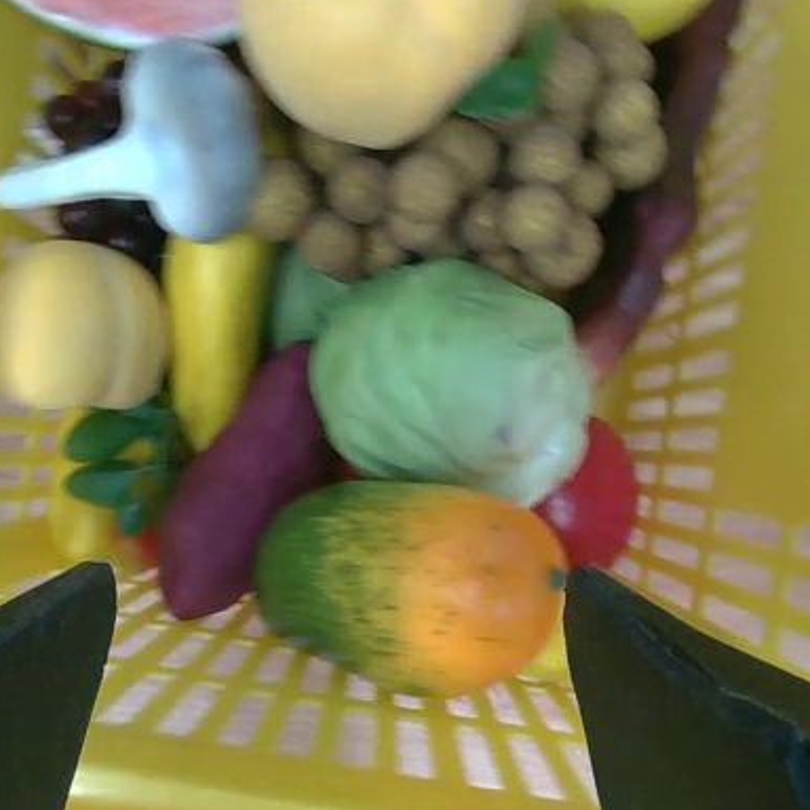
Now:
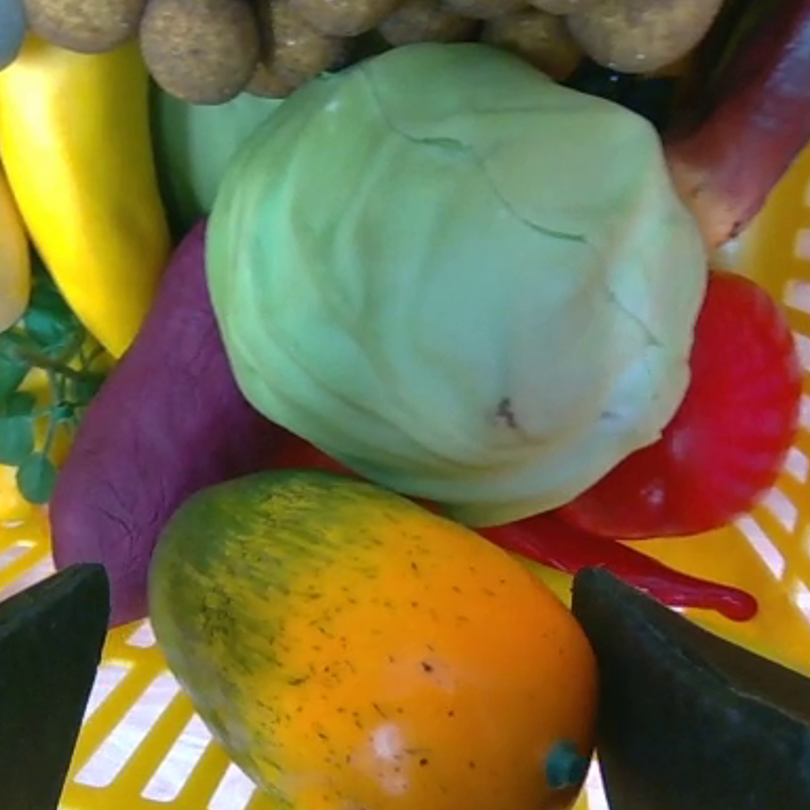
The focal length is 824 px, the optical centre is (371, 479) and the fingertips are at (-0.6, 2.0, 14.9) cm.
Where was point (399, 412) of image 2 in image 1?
[443, 435]
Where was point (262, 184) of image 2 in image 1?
[372, 312]
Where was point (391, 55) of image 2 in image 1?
[436, 261]
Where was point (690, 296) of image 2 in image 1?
[586, 398]
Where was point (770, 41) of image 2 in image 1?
[616, 283]
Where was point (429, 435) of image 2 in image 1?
[459, 450]
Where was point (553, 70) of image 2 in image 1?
[514, 280]
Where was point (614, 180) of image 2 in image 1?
[553, 329]
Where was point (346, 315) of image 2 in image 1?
[422, 379]
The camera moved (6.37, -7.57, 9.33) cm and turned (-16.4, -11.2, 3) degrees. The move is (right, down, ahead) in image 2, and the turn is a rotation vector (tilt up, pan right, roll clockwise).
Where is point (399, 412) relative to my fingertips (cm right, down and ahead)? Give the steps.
Same point in image 1: (443, 435)
Lens distortion: small
Corrected for the turn = (443, 435) rotated by (16.4, 11.2, -3) degrees = (612, 172)
Parallax in y = 172 - 412 = -240 px
Pixels from centre = 172 - 479 = -307 px
Depth = (focal length × move down - pixels from centre × move ahead) / parallax = (824 × (-7.57) - (-307) × 9.33) / (-240) = (-6237.68 - (-2864.31)) / (-240) = -3373.37 / (-240) = 14.1 cm
Right of the camera = (x - centre x) × depth / focal length = (399 - 371) × 14.1 / 824 = 0.5 cm
Down from the camera = (y - centre y) × depth / focal length = (412 - 479) × 14.1 / 824 = -1.1 cm
From the fingertips = (right, down, depth) - fingertips = (0.5, -1.1, 14.1) - (-0.6, 2.0, 14.9) = (1.1, -3.1, -0.8) cm
Between the fingers? no
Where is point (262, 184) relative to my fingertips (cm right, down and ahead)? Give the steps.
Same point in image 1: (372, 312)
Lens distortion: small
Corrected for the turn = (372, 312) rotated by (16.4, 11.2, -3) degrees = (529, 32)
Parallax in x = 529 - 262 = 267 px
Pixels from centre = 529 - 371 = 158 px
Depth = (focal length × move right - pixels from centre × move ahead) / parallax = (824 × 6.37 - 158 × 9.33) / 267 = (5248.88 - 1474.14) / 267 = 3774.74 / 267 = 14.1 cm
Right of the camera = (x - centre x) × depth / focal length = (262 - 371) × 14.1 / 824 = -1.9 cm
Down from the camera = (y - centre y) × depth / focal length = (184 - 479) × 14.1 / 824 = -5.0 cm
From the fingertips = (right, down, depth) - fingertips = (-1.9, -5.0, 14.1) - (-0.6, 2.0, 14.9) = (-1.3, -7.0, -0.8) cm
Between the fingers? no
